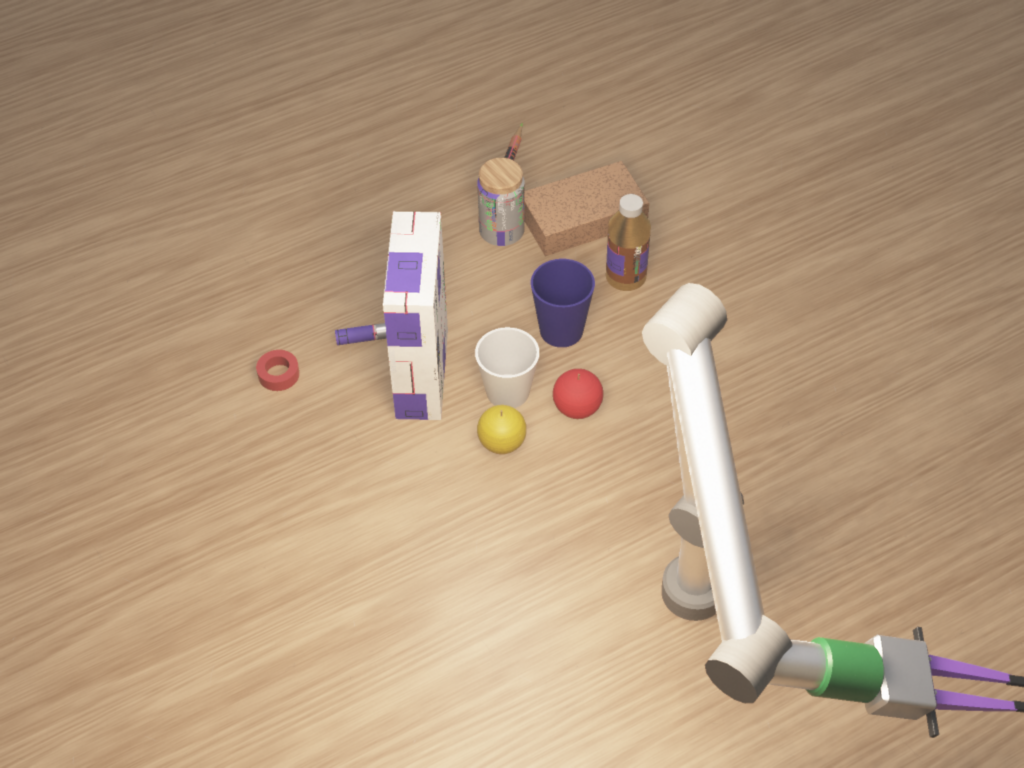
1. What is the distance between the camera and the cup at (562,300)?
2.20 meters from the camera.
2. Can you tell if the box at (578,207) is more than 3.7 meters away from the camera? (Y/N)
N
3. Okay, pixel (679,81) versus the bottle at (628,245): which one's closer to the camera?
That would be the bottle at (628,245).
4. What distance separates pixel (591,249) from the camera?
Its depth is about 2.29 meters.
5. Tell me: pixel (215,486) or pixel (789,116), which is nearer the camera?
Pixel (215,486) sits closer.
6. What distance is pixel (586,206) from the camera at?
Roughly 2.29 meters from the viewpoint.
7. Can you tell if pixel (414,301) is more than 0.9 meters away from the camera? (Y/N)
Y
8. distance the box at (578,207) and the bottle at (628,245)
It comes to 0.14 meters.
